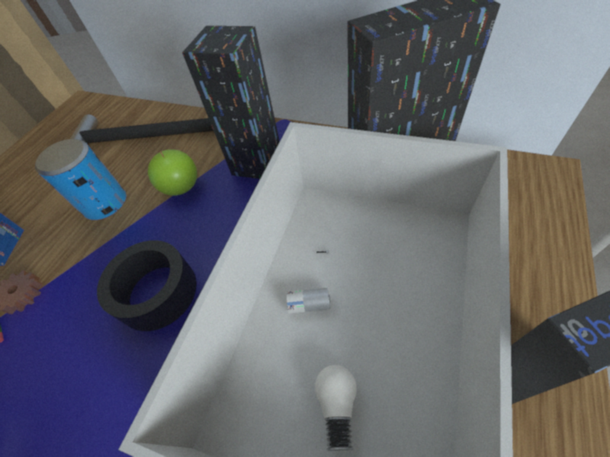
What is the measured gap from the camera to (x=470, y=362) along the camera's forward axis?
12.76 inches

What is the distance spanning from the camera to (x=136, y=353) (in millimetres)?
406

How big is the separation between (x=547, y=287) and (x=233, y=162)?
463mm

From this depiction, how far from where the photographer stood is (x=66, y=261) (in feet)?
1.638

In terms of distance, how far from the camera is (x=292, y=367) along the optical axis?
37.4 cm

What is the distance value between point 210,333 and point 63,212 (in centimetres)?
41.2

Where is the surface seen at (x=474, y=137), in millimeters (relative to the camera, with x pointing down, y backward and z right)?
(-185, -679, 345)

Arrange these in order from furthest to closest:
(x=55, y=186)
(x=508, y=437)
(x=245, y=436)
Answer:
(x=55, y=186) > (x=245, y=436) > (x=508, y=437)

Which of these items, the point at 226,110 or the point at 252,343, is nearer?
the point at 252,343

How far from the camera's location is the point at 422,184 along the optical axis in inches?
17.66

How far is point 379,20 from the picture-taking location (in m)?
0.358

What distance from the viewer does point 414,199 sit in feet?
1.565

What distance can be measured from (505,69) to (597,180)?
1168mm

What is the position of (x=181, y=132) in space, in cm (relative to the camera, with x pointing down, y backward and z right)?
(-18.3, -63.7, -23.7)

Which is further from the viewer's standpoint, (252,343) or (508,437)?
(252,343)

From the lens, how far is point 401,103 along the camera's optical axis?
0.406 metres

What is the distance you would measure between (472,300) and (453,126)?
0.251 m

